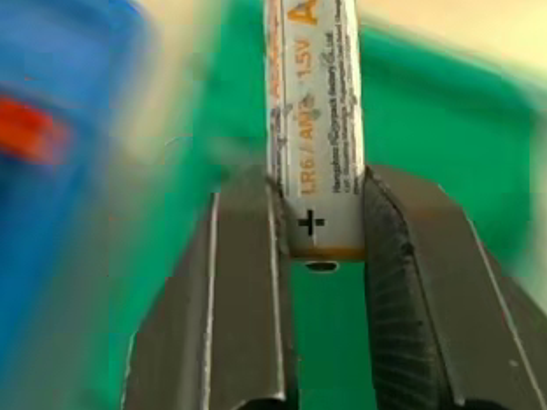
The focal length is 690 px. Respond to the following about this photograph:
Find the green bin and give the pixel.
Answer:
[467, 172]

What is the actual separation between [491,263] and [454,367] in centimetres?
1.4

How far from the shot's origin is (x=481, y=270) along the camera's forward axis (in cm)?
7.0

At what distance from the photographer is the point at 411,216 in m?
0.077

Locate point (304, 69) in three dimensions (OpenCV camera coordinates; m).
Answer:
(0.004, -0.020, 0.098)

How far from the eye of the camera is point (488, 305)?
66 mm

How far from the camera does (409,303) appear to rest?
68mm

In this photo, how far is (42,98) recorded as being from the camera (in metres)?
0.214

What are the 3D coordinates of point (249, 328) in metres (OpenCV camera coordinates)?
(-0.002, 0.011, 0.062)

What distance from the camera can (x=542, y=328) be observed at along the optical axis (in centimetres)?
6.6

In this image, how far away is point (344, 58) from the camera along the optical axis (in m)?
0.099

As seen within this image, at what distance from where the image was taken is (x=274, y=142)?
3.84 inches

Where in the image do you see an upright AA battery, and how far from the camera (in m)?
[309,91], 0.097 m
